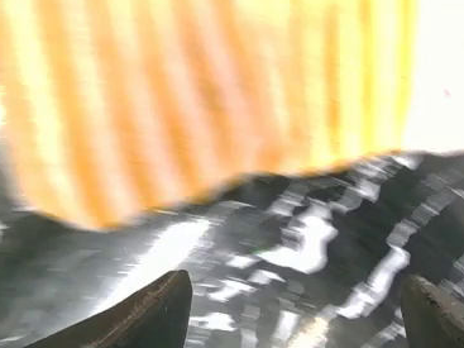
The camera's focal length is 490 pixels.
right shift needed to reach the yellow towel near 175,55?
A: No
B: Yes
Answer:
A: No
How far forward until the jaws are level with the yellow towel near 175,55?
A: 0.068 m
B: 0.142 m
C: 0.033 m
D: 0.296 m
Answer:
A: 0.068 m
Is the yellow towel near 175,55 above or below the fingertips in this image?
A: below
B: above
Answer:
B: above
